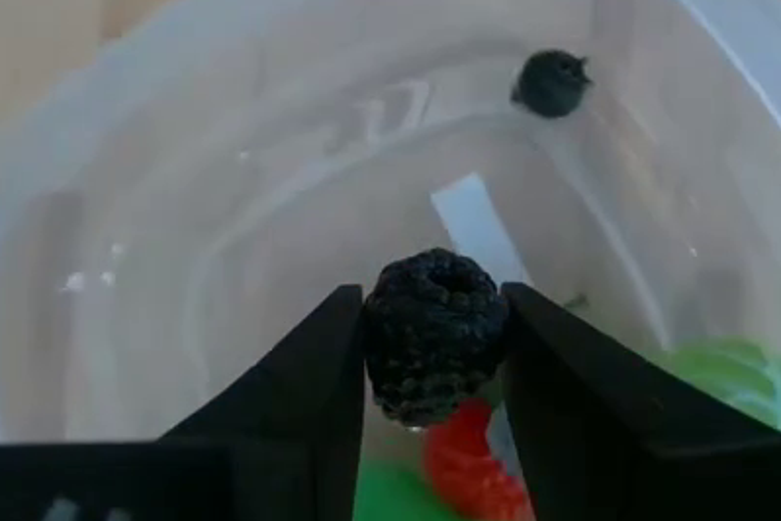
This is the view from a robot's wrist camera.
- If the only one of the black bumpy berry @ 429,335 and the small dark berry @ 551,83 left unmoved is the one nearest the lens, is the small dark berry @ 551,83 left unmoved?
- No
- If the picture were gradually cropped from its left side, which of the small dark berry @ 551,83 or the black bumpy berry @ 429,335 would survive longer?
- The small dark berry
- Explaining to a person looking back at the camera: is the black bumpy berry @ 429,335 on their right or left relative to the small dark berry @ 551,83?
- Right
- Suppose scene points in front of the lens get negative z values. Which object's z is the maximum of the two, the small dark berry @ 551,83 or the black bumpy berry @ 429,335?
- The black bumpy berry
